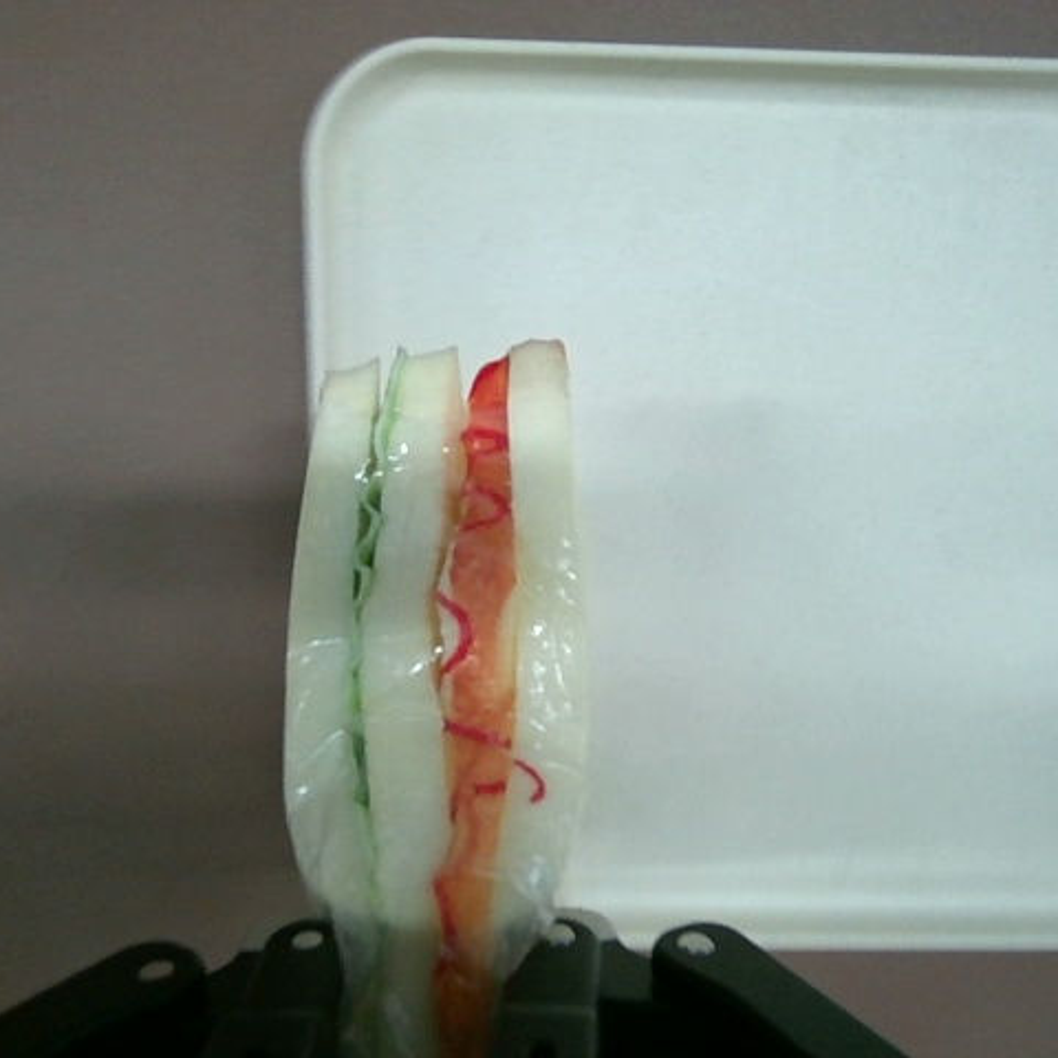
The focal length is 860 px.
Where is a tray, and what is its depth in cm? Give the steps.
Position in the image: (902, 320)
Endpoints: (778, 54), (778, 944)
Span in the image = 944 - 54 = 890 px
Actual span ≈ 27.5 cm
Depth = focal length * actual span / span in the image = 860 * 27.5 / 890 = 26.6 cm
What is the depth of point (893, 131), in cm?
24.2
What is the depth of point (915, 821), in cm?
27.9
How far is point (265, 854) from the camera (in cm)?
27.9
